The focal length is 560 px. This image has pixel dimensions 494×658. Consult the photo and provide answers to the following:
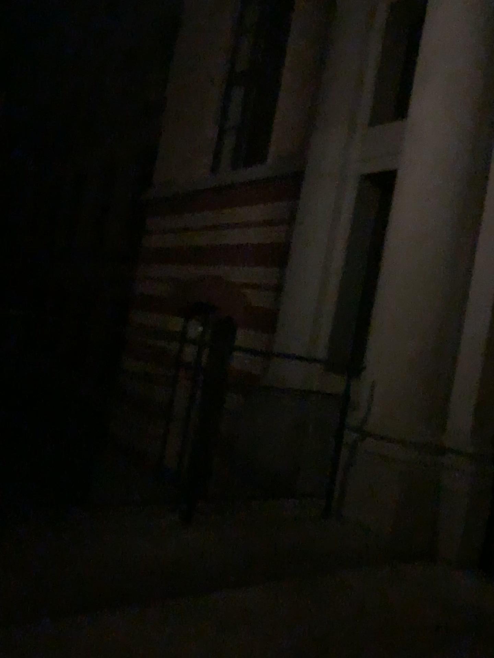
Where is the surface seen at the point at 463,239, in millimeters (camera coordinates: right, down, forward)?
(1479, -565, 3783)

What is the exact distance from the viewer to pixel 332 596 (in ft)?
9.06

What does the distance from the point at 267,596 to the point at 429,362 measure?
1.88m

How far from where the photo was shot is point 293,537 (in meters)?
3.17

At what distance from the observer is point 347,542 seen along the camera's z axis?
3.29 meters

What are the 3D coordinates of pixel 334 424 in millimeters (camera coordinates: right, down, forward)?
(594, 687, 3727)

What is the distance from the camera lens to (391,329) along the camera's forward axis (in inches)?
152

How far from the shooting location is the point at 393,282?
3896 millimetres

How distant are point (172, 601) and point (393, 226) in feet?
9.15

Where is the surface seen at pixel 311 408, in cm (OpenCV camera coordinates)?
(42, 56, 357)

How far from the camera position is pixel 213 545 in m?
2.83

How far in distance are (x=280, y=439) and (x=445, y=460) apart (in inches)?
43.7

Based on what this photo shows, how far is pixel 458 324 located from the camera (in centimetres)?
386

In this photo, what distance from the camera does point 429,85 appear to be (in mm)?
3893

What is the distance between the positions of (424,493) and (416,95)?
275cm

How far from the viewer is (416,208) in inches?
150
